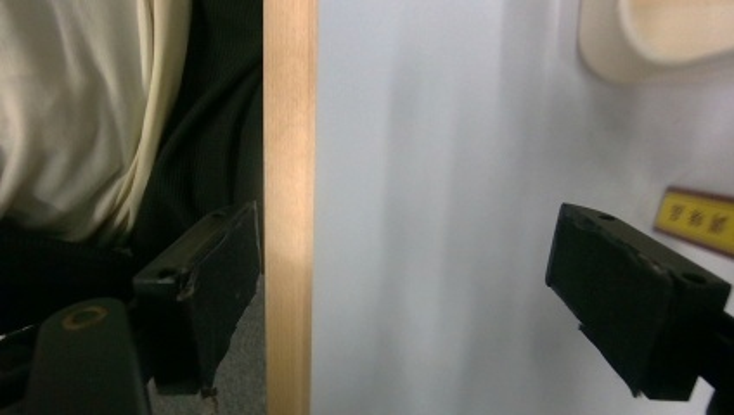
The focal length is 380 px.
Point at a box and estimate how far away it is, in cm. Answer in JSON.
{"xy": [698, 222], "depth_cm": 16.0}
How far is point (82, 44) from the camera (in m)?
0.20
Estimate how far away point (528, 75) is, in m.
0.18
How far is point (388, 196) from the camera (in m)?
0.20
